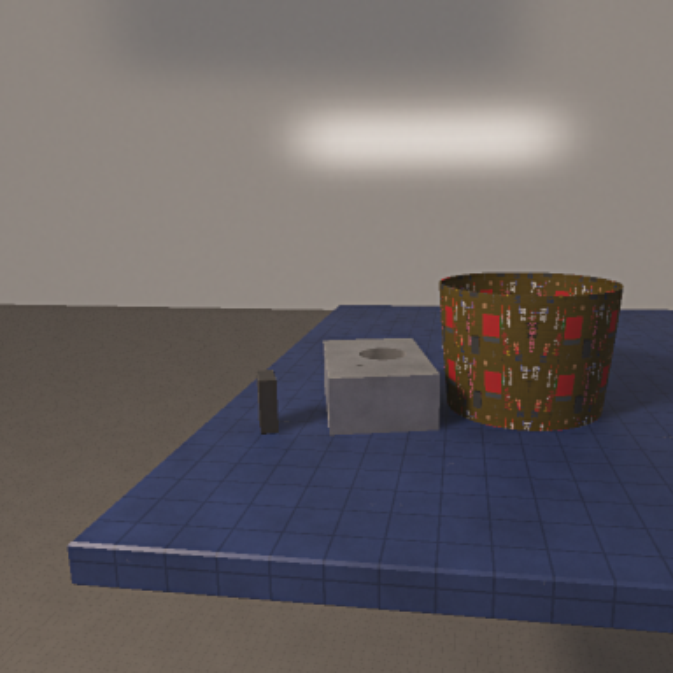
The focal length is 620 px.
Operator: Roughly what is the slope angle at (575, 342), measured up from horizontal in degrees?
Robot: Around 85 degrees.
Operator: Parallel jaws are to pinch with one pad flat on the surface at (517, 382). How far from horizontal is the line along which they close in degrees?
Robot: Around 5 degrees.
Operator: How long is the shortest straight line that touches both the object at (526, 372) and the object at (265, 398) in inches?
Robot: Around 6.6 in.
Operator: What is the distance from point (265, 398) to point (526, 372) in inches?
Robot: Around 9.1 in.
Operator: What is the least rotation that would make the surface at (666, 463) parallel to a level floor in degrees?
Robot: Around 0 degrees.
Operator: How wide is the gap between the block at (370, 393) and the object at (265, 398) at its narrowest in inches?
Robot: Around 1.8 in.
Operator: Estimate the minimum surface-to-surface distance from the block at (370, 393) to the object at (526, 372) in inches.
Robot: Around 0.7 in.
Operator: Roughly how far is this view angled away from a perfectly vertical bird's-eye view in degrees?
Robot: Around 77 degrees.
